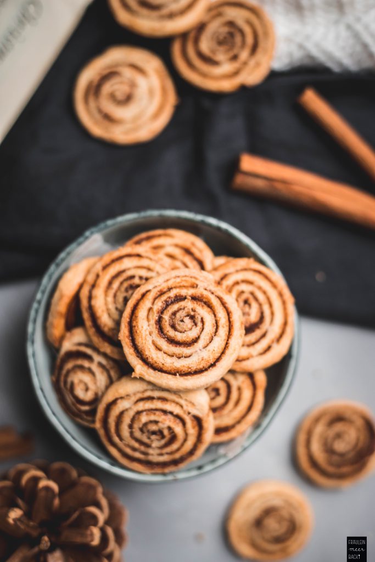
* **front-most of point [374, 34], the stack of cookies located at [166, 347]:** the stack of cookies located at [166, 347]
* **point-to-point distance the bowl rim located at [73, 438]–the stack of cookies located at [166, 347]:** 8.4cm
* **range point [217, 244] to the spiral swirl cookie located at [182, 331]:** 7.9cm
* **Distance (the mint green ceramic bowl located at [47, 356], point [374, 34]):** 28.4cm
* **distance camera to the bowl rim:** 43.7cm
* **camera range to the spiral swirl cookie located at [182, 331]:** 39.5cm
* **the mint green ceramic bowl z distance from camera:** 44.9cm
